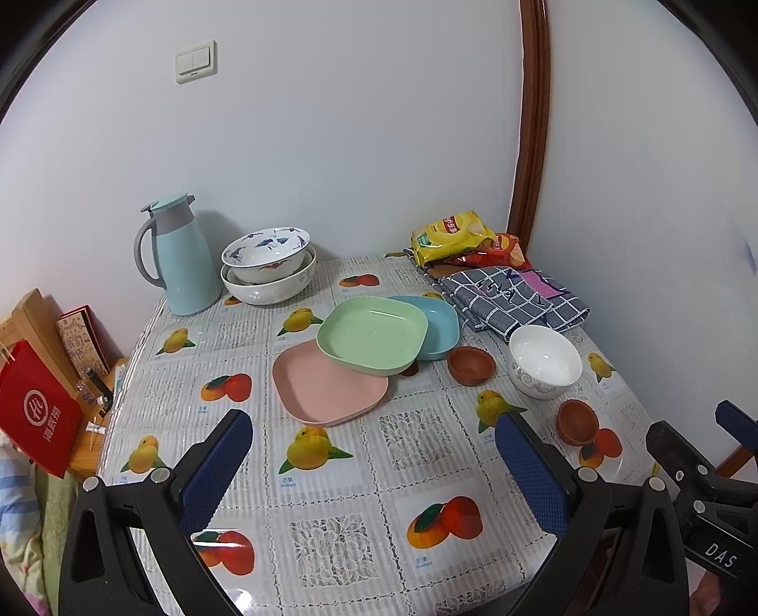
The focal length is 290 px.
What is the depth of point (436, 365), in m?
0.42
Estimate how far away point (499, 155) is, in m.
0.62
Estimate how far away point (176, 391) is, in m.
0.37
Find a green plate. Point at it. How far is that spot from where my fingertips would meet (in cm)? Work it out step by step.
Where the fingertips would meet: at (373, 405), depth ≈ 13.1 cm
Green plate: at (369, 334), depth ≈ 42.7 cm
Ahead = object depth - fingertip depth = 42.7 - 13.1 = 29.6 cm
Right of the fingertips ≈ -0.6 cm
Down from the fingertips ≈ -2.7 cm
Distance = √(ahead² + right² + down²) = √(29.6² + (-0.6)² + (-2.7)²) = 29.7 cm
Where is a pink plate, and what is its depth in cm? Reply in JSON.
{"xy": [320, 392], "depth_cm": 37.9}
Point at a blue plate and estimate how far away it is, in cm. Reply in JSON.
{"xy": [443, 332], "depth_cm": 46.6}
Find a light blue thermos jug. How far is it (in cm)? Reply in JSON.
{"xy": [188, 279], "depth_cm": 47.7}
